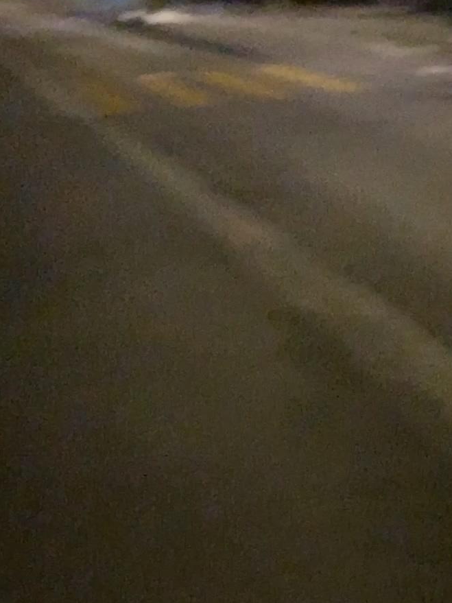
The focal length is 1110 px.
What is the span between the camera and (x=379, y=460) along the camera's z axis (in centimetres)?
369

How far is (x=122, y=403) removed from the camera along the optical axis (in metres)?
4.16

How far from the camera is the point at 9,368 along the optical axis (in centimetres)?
451

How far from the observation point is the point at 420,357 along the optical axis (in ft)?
15.7

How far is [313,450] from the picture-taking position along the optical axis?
3778 mm

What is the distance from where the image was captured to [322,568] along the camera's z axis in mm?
2966

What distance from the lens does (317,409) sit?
4162mm

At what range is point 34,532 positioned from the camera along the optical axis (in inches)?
125

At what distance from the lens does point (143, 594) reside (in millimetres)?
2835
